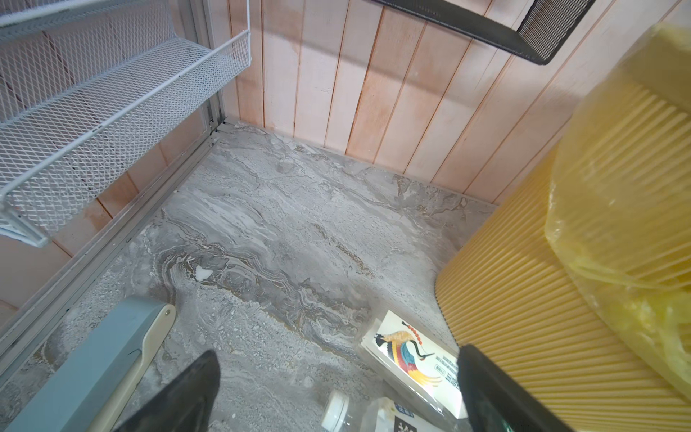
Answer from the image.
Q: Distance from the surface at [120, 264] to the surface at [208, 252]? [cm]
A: 9.7
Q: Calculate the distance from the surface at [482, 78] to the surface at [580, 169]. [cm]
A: 29.5
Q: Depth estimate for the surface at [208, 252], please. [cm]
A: 32.7
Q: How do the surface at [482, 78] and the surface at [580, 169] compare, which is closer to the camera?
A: surface at [580, 169]
